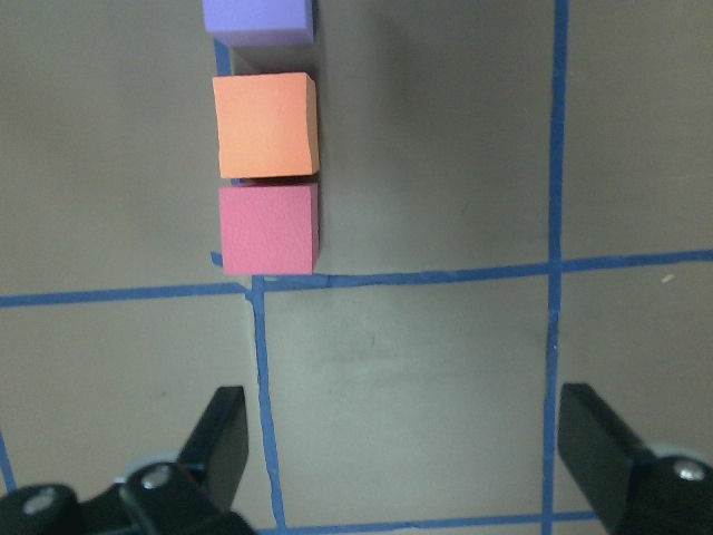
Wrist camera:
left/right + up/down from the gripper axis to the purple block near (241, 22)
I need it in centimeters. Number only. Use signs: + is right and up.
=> -8.9, 14.8
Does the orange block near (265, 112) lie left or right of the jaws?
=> left
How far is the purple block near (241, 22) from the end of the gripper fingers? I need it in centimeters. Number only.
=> 24.9
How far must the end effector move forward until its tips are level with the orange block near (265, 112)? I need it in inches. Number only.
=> 7.3
